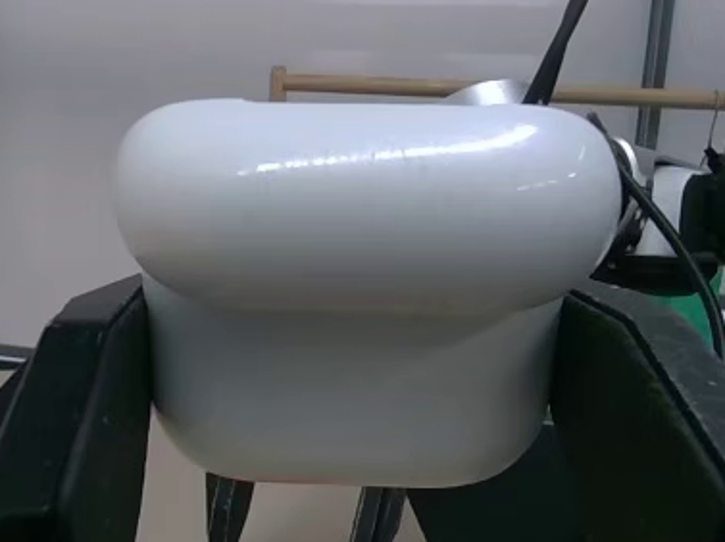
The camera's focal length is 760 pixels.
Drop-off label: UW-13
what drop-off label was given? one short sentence The drop-off label is UW-13.
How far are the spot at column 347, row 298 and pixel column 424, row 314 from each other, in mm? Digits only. 9
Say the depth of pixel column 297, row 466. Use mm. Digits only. 96
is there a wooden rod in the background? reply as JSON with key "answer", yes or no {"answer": "yes"}
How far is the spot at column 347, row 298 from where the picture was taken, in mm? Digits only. 81
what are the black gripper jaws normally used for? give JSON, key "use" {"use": "gripping and holding objects"}
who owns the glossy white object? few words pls Can't tell from the photo.
